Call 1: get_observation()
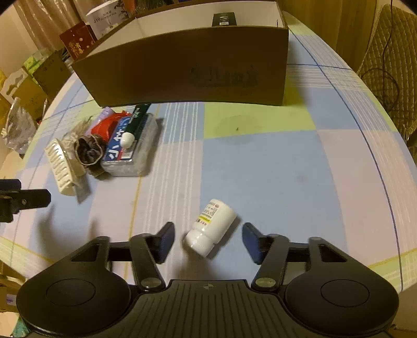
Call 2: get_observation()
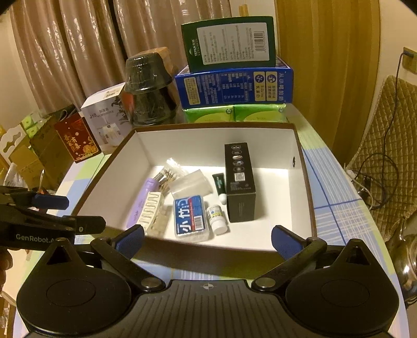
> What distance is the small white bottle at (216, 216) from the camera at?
About 32 cm from the camera.
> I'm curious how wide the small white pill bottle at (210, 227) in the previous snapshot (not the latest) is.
Just about 3 cm.
